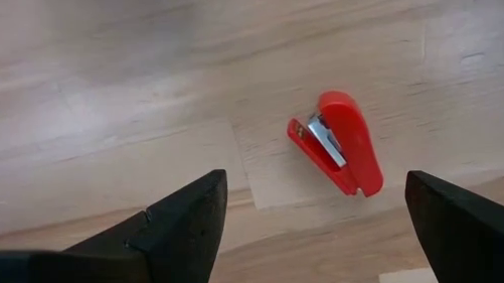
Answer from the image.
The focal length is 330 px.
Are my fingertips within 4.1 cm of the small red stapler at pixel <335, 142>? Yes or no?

Yes.

